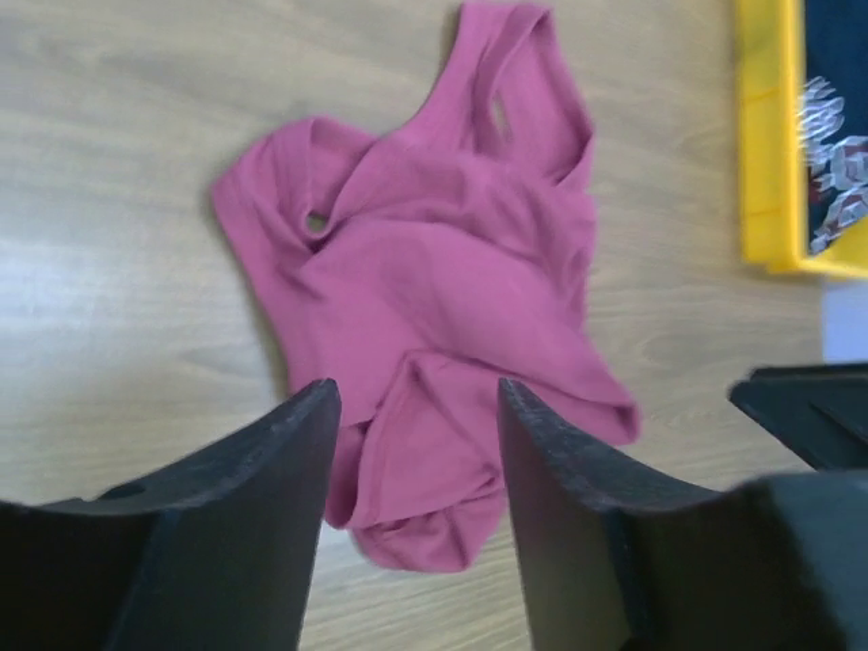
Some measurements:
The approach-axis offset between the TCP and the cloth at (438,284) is 13.9 centimetres.
